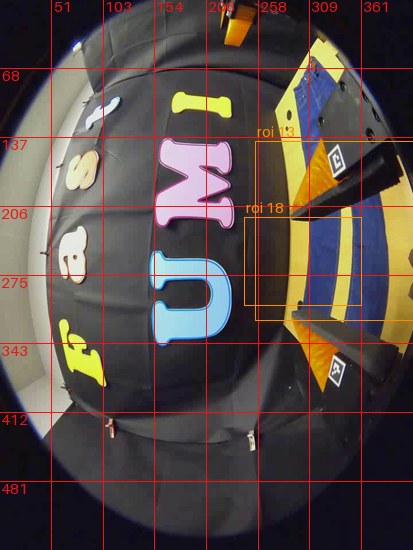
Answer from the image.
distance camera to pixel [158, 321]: 24 inches.
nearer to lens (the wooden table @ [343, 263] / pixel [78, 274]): The wooden table @ [343, 263].
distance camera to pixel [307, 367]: 24 inches.
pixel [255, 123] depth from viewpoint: 22 inches.
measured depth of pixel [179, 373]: 25 inches.
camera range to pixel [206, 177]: 22 inches.
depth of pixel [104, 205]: 21 inches.
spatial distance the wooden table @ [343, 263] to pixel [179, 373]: 30 inches.
